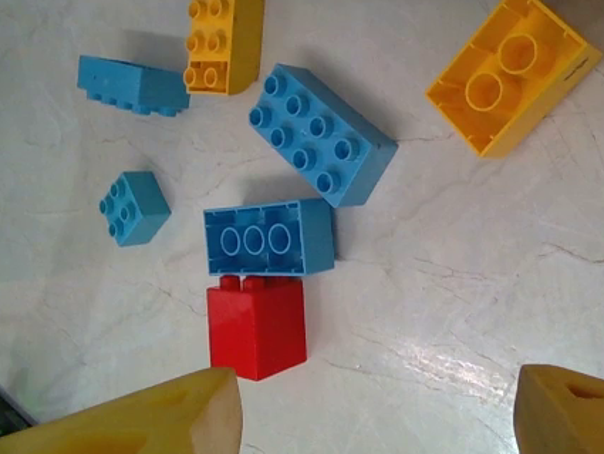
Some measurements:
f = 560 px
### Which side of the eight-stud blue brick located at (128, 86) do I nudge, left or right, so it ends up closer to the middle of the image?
Left.

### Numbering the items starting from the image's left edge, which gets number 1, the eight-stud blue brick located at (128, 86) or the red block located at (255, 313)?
The eight-stud blue brick.

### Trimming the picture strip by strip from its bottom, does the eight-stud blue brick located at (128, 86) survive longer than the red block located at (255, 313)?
Yes.

